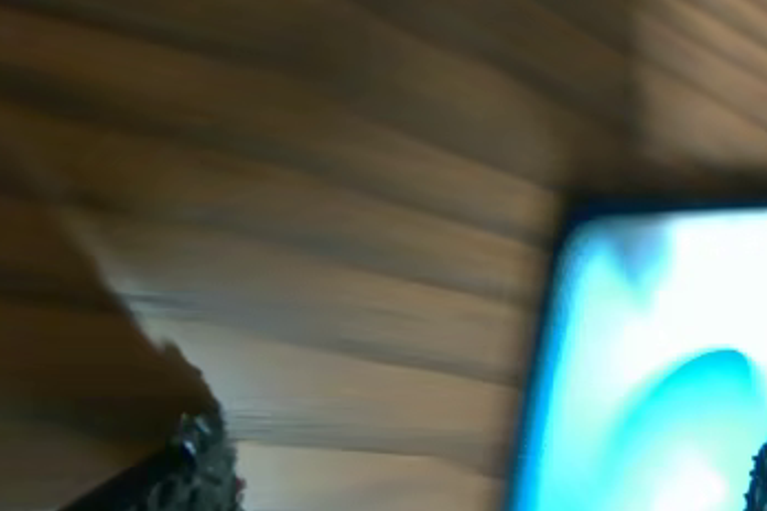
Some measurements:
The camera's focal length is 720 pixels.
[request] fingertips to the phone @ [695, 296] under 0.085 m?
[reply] Yes
